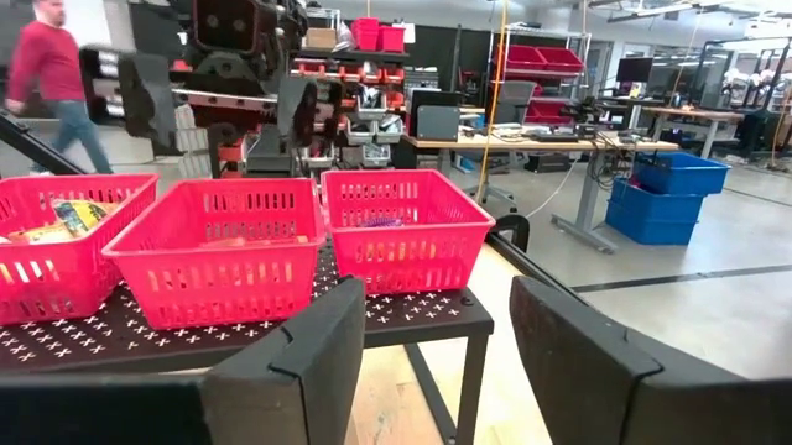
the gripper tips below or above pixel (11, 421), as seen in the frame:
Above.
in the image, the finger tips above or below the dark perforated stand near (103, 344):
Above.
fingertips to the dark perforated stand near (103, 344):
21.6 cm.
